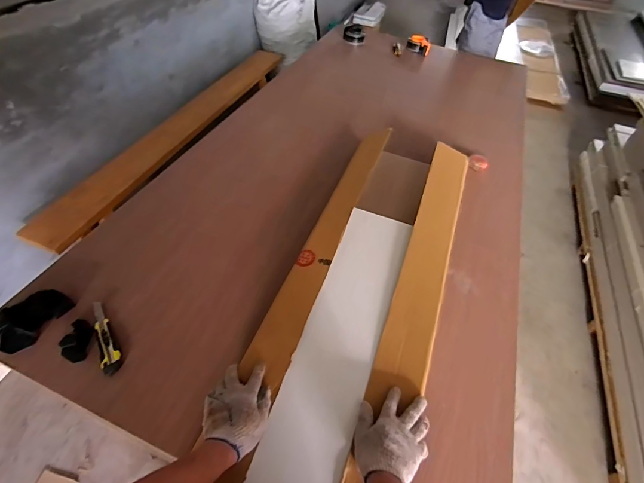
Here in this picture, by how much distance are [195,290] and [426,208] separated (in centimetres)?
71.3

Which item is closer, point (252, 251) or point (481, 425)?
point (481, 425)

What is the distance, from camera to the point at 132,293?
901mm

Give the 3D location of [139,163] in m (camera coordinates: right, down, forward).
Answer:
(-0.954, -0.407, 1.809)

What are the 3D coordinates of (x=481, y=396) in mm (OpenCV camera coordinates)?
(366, 355, 793)

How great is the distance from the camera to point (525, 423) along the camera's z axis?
1.644m

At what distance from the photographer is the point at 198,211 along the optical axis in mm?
1089

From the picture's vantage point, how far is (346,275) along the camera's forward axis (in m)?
0.866

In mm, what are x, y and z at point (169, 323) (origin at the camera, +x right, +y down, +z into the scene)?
(-378, 204, 860)

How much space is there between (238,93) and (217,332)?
2.122m

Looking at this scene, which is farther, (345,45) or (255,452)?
(345,45)

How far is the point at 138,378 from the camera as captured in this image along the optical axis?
2.542 ft

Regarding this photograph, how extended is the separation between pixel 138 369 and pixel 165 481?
0.403 metres

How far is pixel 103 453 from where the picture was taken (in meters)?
1.442

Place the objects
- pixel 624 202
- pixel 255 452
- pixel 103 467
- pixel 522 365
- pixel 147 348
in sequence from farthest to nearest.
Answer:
pixel 624 202 → pixel 522 365 → pixel 103 467 → pixel 147 348 → pixel 255 452

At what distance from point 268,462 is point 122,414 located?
0.343 metres

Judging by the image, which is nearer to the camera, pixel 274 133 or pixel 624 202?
pixel 274 133

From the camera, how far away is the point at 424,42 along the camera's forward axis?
7.219 ft

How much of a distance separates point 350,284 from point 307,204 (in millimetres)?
382

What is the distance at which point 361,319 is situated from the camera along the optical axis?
0.804 metres

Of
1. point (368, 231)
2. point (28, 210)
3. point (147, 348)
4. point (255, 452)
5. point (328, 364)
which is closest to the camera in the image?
point (255, 452)

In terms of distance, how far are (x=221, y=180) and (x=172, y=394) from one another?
0.689m

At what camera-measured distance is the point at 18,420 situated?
4.936 ft
